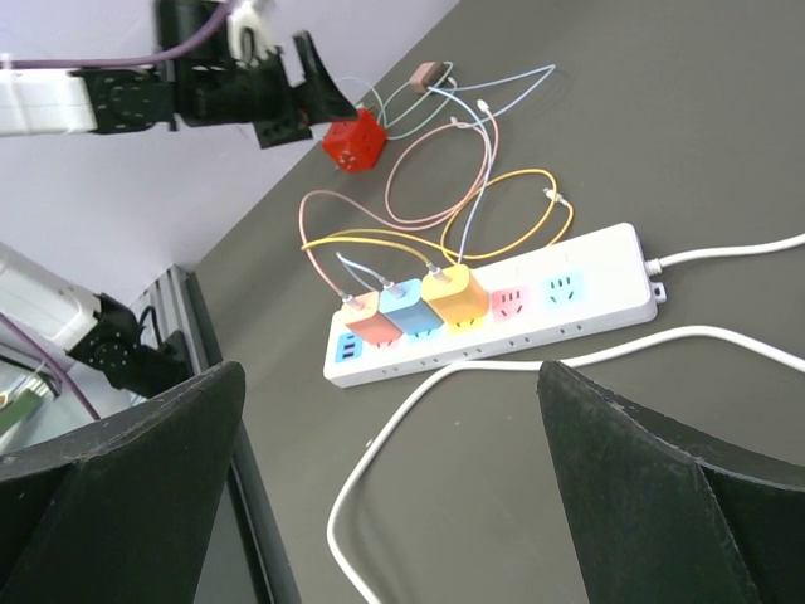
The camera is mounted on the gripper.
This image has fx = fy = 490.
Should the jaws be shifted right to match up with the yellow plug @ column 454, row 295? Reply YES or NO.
YES
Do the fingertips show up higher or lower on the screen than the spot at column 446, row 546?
higher
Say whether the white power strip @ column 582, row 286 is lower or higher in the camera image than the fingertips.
higher
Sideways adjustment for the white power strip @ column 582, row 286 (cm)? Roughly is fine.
14 centimeters right
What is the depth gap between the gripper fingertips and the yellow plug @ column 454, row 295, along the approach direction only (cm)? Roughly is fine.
18 centimeters
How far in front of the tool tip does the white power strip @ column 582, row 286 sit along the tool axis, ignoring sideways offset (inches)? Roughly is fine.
7 inches
